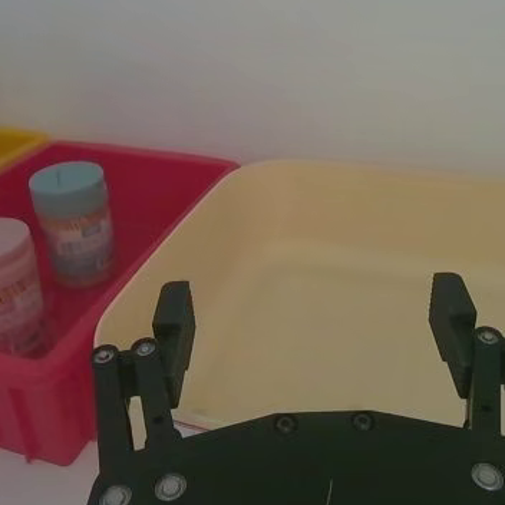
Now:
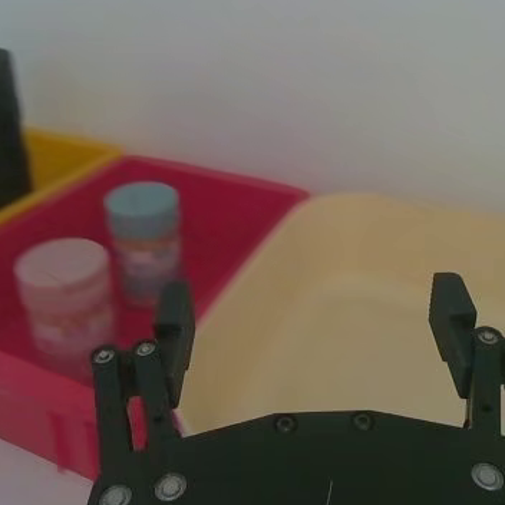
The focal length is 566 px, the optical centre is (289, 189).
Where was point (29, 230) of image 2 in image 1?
out of view
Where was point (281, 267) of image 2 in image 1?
[212, 236]
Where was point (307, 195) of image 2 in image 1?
[238, 165]
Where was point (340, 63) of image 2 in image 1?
[260, 35]
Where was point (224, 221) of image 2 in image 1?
[155, 199]
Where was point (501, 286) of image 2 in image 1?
[425, 242]
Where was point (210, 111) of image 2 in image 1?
[135, 90]
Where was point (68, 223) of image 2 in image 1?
out of view
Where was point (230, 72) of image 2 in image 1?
[152, 50]
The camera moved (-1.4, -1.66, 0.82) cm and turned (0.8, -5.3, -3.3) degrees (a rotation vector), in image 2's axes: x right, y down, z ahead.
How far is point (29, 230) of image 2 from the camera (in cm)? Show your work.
In image 1: out of view, so can't triangulate
Depth by eye ≈ 39.2 cm
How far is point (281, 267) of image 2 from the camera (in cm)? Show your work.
In image 1: (212, 236)
Lens distortion: small
Without the rotation = (212, 236) rotated by (-0.8, 5.3, 3.3) degrees = (262, 241)
Disparity in y = 241 − 267 = -26 px
Pixels from centre = 241 − 189 = 52 px
Depth = (focal length × move down − pixels from centre × move ahead) ÷ disparity = (566 × (-1.66) − 52 × 0.82) ÷ (-26) = (-939.56 − 42.64) ÷ (-26) = -982.2 ÷ (-26) = 37.8 cm
